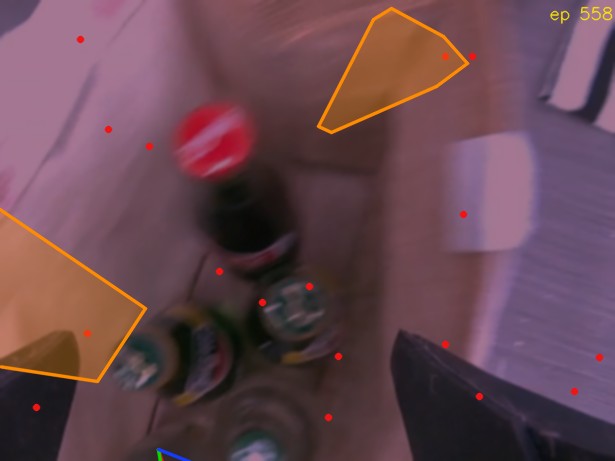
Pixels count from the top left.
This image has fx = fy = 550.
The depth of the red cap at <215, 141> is 18.8 centimeters.
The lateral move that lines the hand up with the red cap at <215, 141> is 0.7 centimeters to the left.
